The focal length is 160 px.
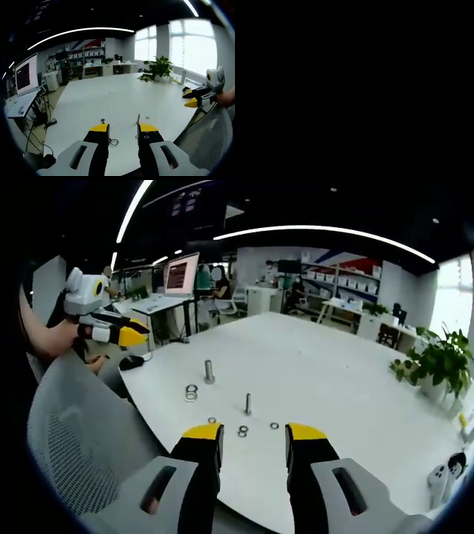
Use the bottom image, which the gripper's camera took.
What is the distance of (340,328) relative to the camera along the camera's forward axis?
3.429 meters

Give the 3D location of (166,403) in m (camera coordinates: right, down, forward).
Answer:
(-0.206, 0.124, 0.350)

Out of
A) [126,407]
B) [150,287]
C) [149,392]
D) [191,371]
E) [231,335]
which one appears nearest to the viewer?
[126,407]

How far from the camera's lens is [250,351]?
2.051ft

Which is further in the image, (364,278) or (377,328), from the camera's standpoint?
(364,278)

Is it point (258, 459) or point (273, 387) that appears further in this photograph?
point (273, 387)

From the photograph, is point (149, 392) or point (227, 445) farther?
point (149, 392)

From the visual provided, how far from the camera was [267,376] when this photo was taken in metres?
0.479

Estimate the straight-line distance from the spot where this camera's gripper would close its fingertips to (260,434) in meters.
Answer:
0.200

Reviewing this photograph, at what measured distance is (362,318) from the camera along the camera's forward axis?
211.6 centimetres

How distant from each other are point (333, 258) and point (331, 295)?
133.7cm

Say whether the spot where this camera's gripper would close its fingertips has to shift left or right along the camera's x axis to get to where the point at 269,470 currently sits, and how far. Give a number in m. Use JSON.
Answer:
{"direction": "right", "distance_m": 0.028}

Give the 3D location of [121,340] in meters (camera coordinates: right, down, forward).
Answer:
(-0.197, -0.024, 0.186)

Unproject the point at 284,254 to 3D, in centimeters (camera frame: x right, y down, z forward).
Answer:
(130.1, -357.3, 452.4)

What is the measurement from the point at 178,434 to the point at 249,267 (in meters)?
6.181

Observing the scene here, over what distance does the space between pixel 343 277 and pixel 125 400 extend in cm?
535.8

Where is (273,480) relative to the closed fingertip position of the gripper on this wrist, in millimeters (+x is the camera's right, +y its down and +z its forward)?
(33, 159, 74)

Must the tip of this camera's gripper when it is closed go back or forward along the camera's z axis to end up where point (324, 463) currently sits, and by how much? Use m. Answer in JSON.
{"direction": "back", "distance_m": 0.072}

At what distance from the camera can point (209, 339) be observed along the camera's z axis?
71.6cm

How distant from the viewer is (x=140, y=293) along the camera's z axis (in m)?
2.607

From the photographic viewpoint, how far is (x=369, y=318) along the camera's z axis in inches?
79.97

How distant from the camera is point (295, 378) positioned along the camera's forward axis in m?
0.476

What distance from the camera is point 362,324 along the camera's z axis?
2160mm

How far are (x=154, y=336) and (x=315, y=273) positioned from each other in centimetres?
486.8

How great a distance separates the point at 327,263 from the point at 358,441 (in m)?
5.394

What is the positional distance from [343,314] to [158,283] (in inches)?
246.41

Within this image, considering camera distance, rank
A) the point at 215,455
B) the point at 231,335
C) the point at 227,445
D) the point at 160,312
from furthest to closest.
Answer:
the point at 231,335 → the point at 160,312 → the point at 227,445 → the point at 215,455
